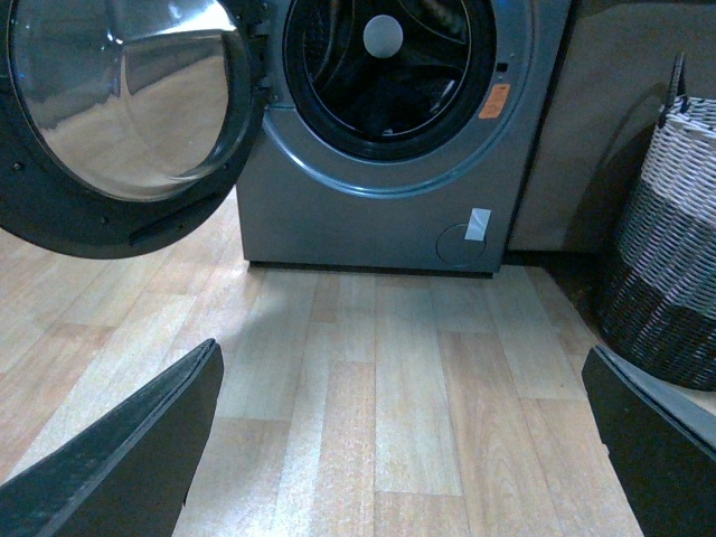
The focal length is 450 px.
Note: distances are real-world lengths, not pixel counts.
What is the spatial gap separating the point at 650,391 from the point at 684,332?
913mm

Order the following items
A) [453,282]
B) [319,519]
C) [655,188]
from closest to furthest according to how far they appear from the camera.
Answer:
[319,519], [655,188], [453,282]

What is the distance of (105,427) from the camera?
72 millimetres

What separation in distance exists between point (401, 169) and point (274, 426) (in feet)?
1.86

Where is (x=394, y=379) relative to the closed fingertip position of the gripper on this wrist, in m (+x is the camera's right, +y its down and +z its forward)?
(0.058, 0.171, 0.711)

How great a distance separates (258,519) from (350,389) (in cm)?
26.3

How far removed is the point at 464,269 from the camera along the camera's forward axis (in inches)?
43.19

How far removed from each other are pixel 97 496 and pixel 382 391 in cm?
75.2

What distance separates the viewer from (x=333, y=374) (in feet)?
2.67

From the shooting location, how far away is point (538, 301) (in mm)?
1030

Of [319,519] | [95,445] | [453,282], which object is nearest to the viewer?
[95,445]

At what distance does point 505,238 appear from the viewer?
1.05 meters

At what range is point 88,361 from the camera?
31.79 inches

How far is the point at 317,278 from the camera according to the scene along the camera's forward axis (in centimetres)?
106.1

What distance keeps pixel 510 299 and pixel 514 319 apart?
75 millimetres

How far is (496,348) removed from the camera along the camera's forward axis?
0.89 m

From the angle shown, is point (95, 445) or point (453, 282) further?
point (453, 282)

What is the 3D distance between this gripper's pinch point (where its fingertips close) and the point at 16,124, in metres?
0.55

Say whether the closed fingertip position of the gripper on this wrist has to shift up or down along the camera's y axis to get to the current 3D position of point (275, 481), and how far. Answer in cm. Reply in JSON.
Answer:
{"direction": "down", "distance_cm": 27.5}

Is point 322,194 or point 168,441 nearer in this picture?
point 168,441

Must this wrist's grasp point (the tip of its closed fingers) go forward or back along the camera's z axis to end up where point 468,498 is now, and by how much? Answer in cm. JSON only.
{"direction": "forward", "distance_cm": 52.1}

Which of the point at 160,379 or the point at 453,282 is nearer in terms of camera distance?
the point at 160,379

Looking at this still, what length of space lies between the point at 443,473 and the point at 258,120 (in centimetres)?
68.1

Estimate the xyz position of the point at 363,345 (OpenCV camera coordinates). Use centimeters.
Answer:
(1.2, 13.7, 88.2)

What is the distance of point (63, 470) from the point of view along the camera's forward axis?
0.06 meters

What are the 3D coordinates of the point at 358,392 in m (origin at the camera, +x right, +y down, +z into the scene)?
(0.003, 0.204, 0.783)

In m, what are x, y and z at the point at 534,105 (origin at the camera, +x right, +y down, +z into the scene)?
(0.342, -0.328, 0.856)
